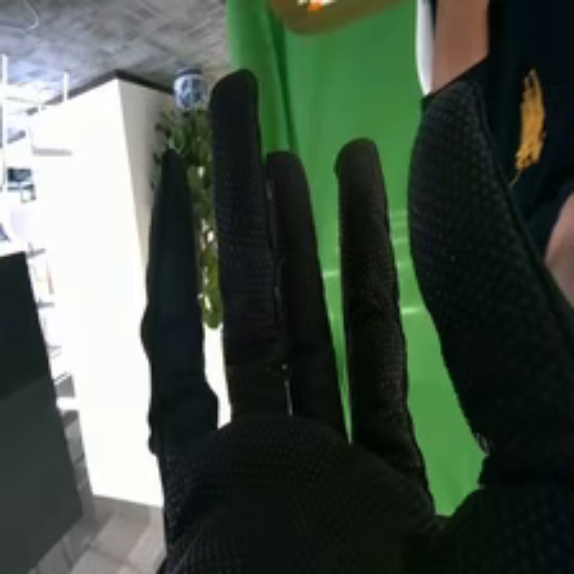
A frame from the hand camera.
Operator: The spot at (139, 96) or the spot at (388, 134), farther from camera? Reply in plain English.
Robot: Looking at the spot at (139, 96) and the spot at (388, 134), the one further back is the spot at (139, 96).
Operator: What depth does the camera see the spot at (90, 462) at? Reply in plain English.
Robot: Measured from the camera, the spot at (90, 462) is 2.70 metres away.
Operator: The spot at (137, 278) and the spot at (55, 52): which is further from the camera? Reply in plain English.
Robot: Of the spot at (137, 278) and the spot at (55, 52), the one farther from the camera is the spot at (137, 278).
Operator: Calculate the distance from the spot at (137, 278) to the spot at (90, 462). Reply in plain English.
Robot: In the real scene, the spot at (137, 278) and the spot at (90, 462) are separated by 1.19 metres, point to point.
